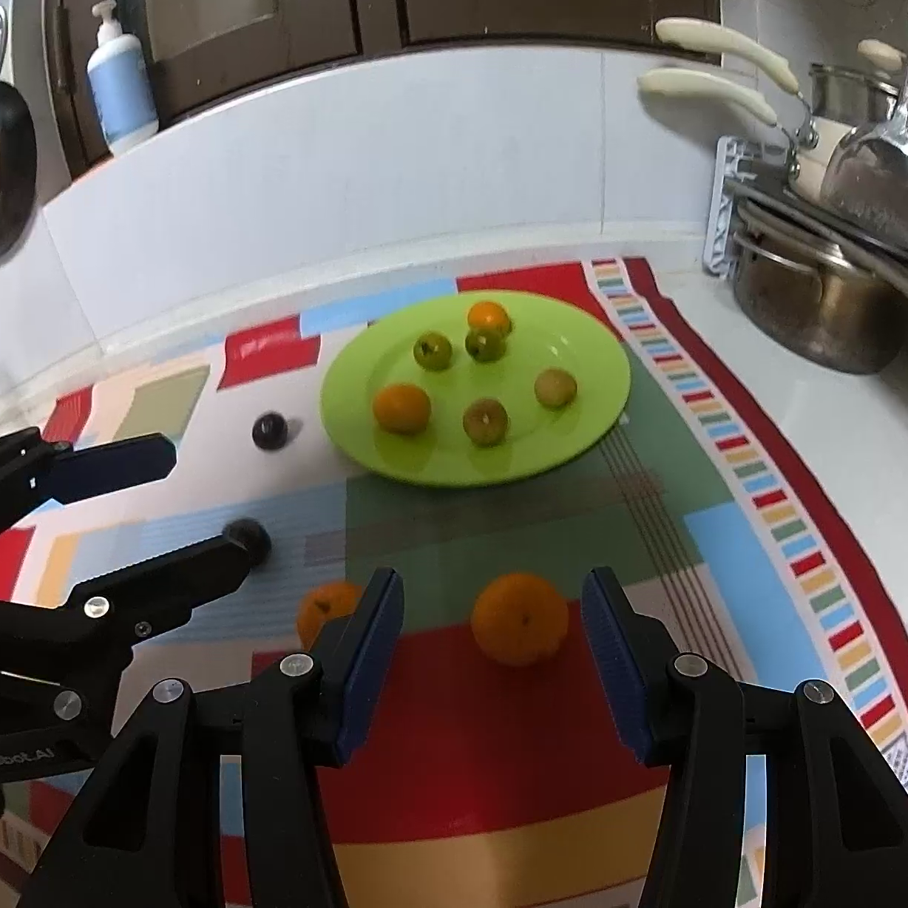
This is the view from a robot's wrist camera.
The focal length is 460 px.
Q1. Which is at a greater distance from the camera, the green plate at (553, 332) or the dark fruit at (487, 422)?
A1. The green plate.

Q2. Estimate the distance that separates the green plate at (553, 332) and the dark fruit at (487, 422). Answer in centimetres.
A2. About 12.7 cm.

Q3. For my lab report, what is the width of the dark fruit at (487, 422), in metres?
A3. About 0.027 m.

